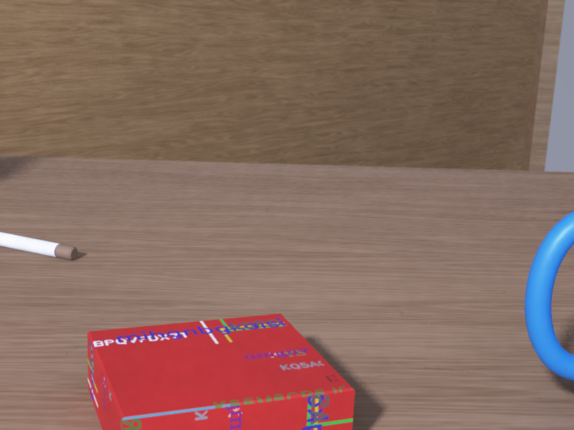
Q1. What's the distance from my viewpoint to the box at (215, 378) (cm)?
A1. 33

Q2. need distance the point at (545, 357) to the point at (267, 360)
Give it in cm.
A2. 11

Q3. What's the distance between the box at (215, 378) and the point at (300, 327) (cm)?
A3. 13

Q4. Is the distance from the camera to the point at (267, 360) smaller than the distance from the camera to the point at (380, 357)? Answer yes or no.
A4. yes

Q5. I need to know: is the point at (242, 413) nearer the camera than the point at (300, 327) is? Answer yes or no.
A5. yes

